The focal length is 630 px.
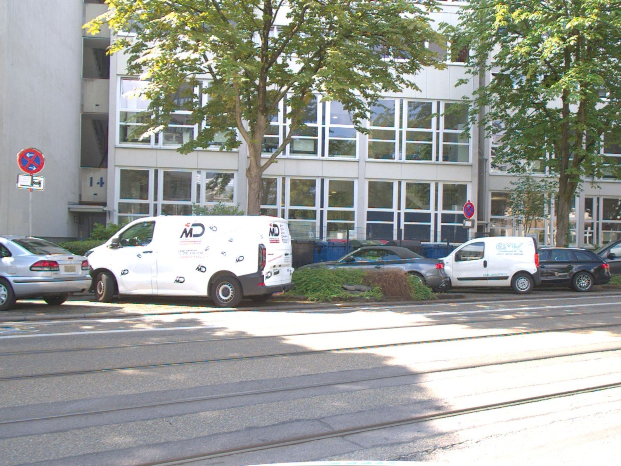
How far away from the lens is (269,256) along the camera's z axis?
44.4 ft

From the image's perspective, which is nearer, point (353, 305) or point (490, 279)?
point (353, 305)

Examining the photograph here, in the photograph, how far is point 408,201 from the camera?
34.1m

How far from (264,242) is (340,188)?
18424 mm

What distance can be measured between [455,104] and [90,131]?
668 inches

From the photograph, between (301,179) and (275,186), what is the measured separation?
5.09 metres

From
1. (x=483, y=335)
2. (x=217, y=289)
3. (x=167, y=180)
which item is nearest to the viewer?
(x=483, y=335)

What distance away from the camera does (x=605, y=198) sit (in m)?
40.5

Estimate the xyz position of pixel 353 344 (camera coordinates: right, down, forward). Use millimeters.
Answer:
(573, 1408, 8309)

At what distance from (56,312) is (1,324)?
1751mm

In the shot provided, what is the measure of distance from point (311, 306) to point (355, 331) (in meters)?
4.21

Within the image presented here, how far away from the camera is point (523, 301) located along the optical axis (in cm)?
1507

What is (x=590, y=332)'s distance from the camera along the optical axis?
9.60 meters

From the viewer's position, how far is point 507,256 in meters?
19.0

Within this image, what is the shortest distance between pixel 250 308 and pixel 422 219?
59.1ft

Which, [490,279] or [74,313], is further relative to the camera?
[490,279]

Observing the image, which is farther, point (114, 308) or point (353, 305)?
point (353, 305)

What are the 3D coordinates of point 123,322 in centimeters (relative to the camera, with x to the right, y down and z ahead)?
(-307, 141, 1050)

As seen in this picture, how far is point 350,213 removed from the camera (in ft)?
108

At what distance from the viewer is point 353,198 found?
31671 millimetres

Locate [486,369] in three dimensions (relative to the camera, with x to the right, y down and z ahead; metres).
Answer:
(1.96, 1.44, 6.88)

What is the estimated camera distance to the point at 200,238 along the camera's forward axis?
45.6ft

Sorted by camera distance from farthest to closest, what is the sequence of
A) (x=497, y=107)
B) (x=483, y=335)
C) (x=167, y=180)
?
(x=167, y=180), (x=497, y=107), (x=483, y=335)
